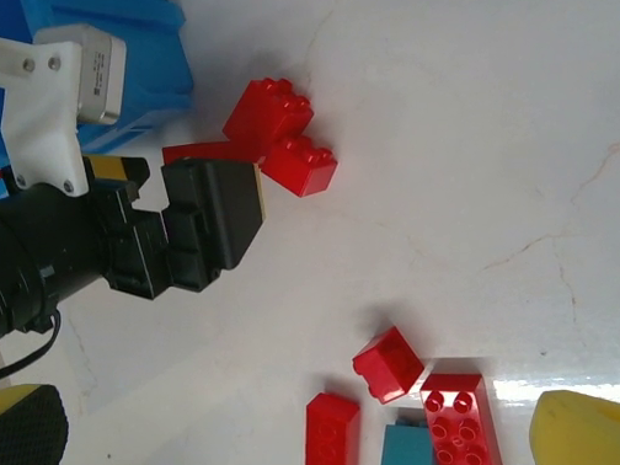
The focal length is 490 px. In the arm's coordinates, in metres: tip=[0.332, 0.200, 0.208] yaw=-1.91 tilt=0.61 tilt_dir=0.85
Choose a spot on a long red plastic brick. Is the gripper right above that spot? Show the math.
Long red plastic brick: pixel (331, 415)
Going straight down, the gripper lands at: (497, 224)
Error right in the picture ≈ -0.085 m
Error up in the picture ≈ -0.136 m
Picture right, in the arm's axes = (cos(yaw), sin(yaw)) = (cos(-1.91), sin(-1.91)) = (-0.333, -0.943)
Picture up, in the arm's axes = (-sin(yaw), cos(yaw)) = (0.943, -0.333)
Move = error right * picture right + error up * picture up = -0.085 * (-0.333, -0.943) + (-0.136) * (0.943, -0.333) = (-0.100, 0.125) m
Goal = tip + move = (0.332, 0.200) + (-0.100, 0.125) = (0.232, 0.325) m
Length of the move = sqrt((-0.100)^2 + 0.125^2) = 0.160 m
Lined up (within 0.02 m)? 0.160 >= 0.02, so no
